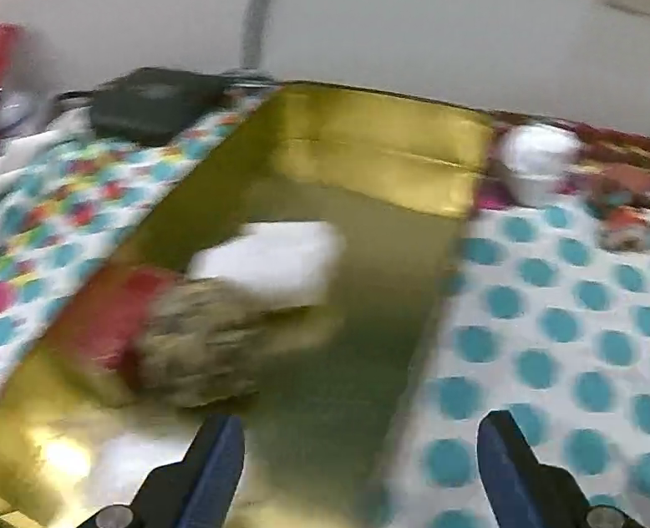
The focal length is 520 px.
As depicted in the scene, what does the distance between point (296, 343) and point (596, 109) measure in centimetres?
34.9

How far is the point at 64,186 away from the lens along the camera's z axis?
1.162 ft

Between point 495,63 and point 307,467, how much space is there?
0.360 m

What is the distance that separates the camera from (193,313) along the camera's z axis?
0.203 meters

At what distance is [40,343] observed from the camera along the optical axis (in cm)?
19.9

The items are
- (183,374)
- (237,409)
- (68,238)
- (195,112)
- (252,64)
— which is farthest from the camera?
(252,64)

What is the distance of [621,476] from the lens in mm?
188

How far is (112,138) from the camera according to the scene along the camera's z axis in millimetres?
404

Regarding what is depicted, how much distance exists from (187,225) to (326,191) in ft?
0.321

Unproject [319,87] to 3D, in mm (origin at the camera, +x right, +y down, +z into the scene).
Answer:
(-5, -125, 349)

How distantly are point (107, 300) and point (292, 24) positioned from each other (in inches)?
12.05

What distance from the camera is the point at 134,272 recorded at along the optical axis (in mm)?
246

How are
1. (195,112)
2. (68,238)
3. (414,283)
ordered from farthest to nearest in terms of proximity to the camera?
(195,112) → (68,238) → (414,283)

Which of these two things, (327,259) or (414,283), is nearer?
(327,259)

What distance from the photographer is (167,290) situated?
0.236 m

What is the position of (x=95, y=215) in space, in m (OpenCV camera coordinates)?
(-0.165, -0.036, 0.341)

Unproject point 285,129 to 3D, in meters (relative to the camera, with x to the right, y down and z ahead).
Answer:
(-0.030, -0.099, 0.369)

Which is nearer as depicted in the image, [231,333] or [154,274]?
[231,333]

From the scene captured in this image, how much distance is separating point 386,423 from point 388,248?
113 millimetres

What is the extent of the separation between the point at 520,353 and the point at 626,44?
0.988ft

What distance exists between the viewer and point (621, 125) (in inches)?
15.89

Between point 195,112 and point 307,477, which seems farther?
point 195,112

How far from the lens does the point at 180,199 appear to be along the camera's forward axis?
27.6 centimetres
